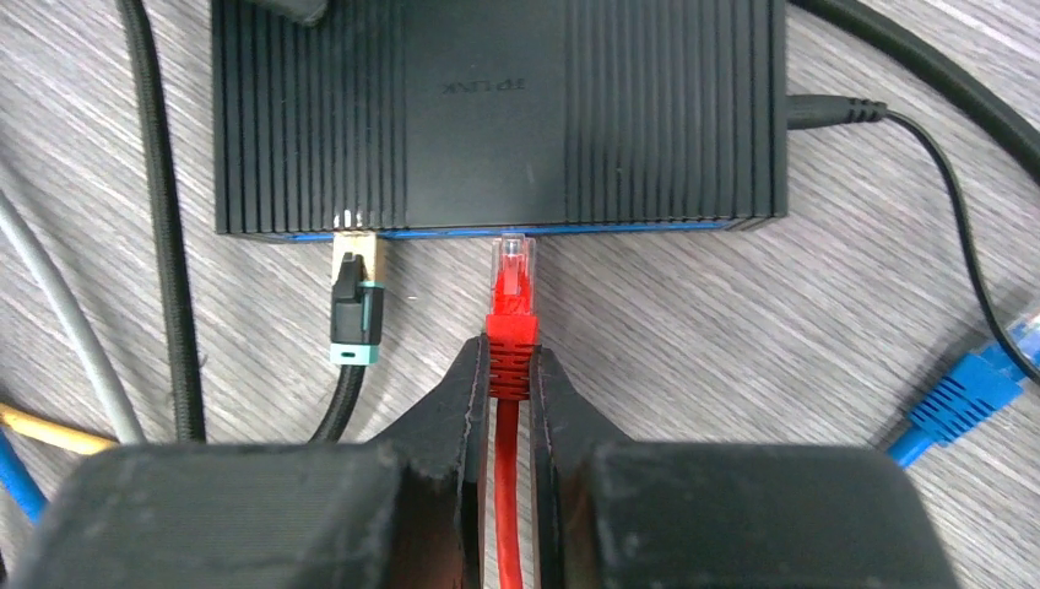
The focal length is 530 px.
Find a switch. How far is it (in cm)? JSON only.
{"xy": [491, 112], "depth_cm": 12.8}
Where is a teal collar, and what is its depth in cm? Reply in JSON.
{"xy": [355, 355], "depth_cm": 14.3}
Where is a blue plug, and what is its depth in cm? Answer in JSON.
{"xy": [963, 399], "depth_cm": 13.2}
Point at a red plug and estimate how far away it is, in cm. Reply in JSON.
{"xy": [512, 288], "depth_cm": 13.7}
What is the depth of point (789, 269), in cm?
14.5
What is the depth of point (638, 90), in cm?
12.5
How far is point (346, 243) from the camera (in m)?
0.144
